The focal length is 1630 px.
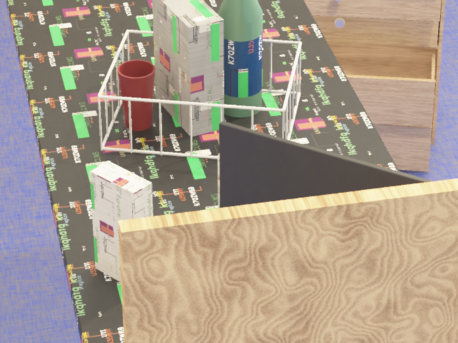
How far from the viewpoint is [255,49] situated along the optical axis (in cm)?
278.9

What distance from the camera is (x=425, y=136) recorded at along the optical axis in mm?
4356

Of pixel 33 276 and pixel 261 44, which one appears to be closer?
pixel 261 44

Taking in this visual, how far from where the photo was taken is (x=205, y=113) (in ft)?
9.141

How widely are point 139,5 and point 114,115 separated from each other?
43.2cm

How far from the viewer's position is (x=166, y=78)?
2.833 m

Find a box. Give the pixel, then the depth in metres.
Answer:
[189,61], 2.717 metres

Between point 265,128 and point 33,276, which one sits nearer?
point 265,128

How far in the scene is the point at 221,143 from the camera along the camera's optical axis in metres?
2.006

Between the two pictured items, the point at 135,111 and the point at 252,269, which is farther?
the point at 135,111

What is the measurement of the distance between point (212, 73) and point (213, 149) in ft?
0.425

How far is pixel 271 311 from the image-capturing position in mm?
1650

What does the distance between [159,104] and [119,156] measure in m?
0.122

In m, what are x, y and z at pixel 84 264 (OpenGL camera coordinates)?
(-0.221, -0.142, -2.488)

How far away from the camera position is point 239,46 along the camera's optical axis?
277.5 cm

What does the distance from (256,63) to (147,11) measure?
0.456 metres

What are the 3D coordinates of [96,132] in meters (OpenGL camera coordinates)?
(-0.227, 0.067, -2.812)

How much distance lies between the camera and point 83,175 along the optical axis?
106.21 inches
